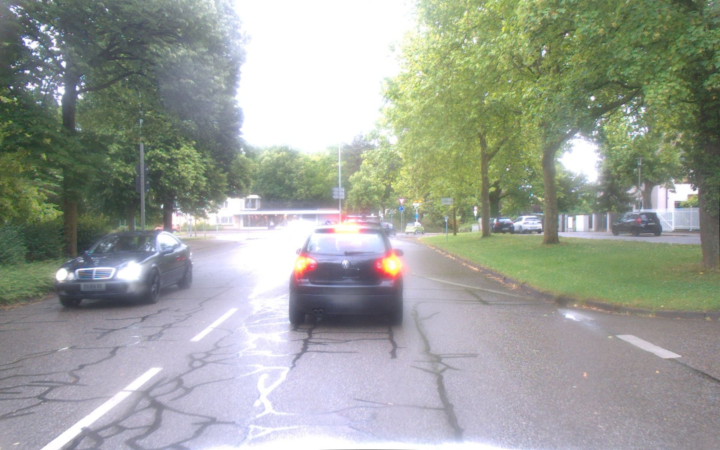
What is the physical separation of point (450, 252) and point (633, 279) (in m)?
17.2

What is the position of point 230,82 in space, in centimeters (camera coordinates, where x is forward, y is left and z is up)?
(2033, 454, 445)

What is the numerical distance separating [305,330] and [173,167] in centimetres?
3288

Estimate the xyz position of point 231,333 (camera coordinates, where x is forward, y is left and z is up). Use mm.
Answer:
(8394, 1861, -1476)

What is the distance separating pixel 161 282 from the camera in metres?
12.2

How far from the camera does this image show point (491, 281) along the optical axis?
16.8 m

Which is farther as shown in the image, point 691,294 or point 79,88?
point 79,88

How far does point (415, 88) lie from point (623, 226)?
76.0 ft

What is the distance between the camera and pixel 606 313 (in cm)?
1097

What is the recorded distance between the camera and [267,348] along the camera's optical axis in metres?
7.53

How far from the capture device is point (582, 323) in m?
9.69

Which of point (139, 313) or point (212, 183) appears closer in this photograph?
point (139, 313)

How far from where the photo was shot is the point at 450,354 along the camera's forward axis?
7170 mm

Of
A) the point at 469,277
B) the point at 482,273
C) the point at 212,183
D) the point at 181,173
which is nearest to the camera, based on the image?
the point at 469,277

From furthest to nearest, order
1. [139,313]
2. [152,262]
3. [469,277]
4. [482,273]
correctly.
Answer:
1. [482,273]
2. [469,277]
3. [152,262]
4. [139,313]

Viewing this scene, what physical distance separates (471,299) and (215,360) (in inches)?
268

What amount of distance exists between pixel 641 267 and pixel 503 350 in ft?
30.6

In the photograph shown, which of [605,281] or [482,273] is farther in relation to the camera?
[482,273]

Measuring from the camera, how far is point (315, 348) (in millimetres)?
7470

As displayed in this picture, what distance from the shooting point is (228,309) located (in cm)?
1079

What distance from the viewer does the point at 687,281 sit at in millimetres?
12573

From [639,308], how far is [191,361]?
26.2 ft

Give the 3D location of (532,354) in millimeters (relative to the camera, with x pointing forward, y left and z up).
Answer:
(7184, -1973, -1507)
